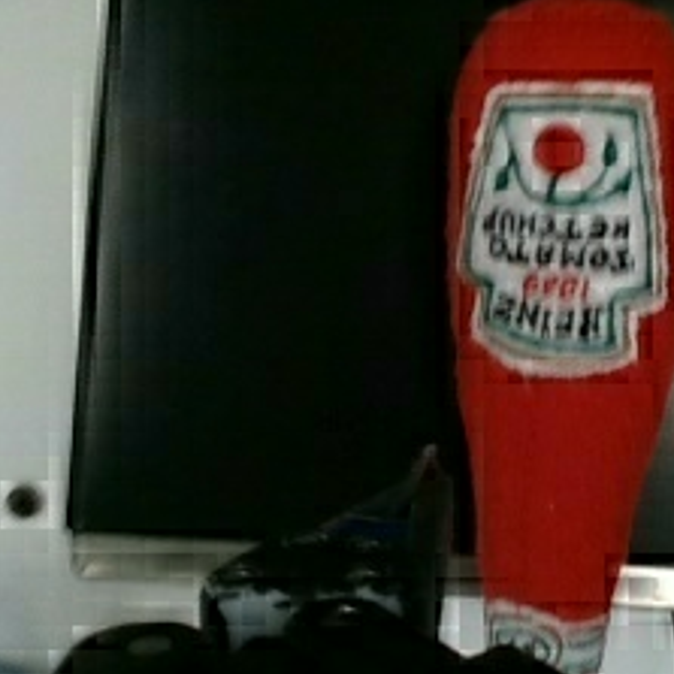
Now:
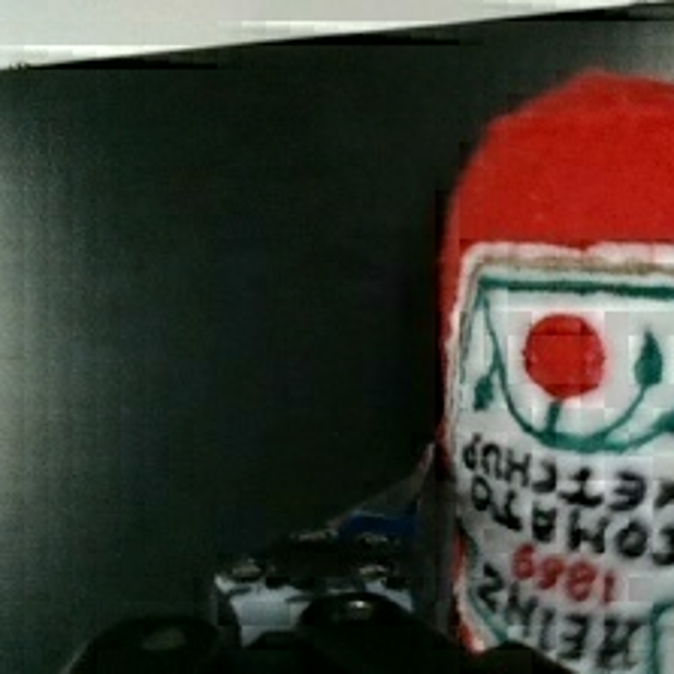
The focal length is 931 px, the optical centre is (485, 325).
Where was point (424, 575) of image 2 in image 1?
on the gripper
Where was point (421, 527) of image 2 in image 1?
on the gripper
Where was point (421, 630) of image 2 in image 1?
on the gripper
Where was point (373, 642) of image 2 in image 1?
on the gripper
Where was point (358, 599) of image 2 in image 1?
on the gripper
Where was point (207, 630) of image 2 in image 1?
on the gripper
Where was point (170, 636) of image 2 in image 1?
on the gripper
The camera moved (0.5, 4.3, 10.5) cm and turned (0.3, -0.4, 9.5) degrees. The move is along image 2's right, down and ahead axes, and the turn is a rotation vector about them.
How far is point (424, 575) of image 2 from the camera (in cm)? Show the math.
Same point in image 1: it moves with the camera, so can't triangulate
Depth ≈ 11.4 cm
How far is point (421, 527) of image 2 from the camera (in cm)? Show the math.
Same point in image 1: it moves with the camera, so can't triangulate
Depth ≈ 13.1 cm
